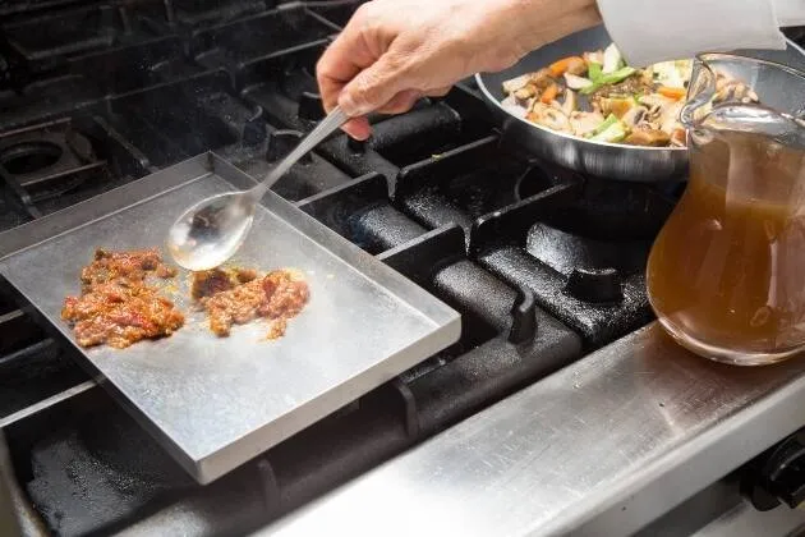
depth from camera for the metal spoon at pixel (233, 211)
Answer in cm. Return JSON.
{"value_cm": 109}
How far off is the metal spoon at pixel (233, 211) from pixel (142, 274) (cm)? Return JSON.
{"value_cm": 9}
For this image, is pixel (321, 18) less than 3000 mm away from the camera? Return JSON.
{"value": true}
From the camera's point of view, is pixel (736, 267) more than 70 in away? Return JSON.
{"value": false}
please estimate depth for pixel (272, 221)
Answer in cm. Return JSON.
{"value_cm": 111}
